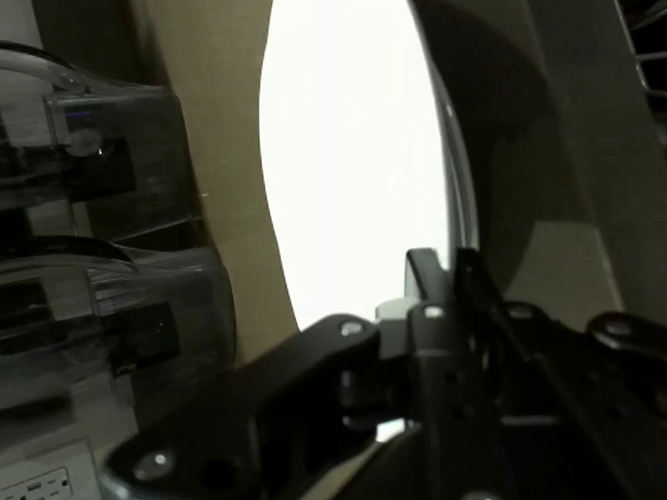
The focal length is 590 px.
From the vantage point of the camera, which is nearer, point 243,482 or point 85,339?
point 243,482

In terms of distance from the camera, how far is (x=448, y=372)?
101 millimetres

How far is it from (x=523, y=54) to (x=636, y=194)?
5.7 centimetres

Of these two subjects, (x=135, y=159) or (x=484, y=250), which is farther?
(x=135, y=159)

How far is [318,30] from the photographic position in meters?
0.242

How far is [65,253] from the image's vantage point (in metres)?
0.508

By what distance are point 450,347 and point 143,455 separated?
6.0cm

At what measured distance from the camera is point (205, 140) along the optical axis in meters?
0.556

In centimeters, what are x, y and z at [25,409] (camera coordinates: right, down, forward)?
(-27.8, 14.4, 54.3)

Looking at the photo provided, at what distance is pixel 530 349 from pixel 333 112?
0.160m

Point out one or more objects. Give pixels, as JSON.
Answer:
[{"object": "plate", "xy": [353, 129]}]

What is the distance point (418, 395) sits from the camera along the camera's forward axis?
96mm

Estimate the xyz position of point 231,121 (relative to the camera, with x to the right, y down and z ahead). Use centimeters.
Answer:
(-8.2, -10.3, 47.2)

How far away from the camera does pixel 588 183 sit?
0.583ft

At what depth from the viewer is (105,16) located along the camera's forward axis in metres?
0.750

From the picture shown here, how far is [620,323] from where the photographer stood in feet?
0.406

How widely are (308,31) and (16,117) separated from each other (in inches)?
16.80

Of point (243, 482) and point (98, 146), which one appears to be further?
point (98, 146)
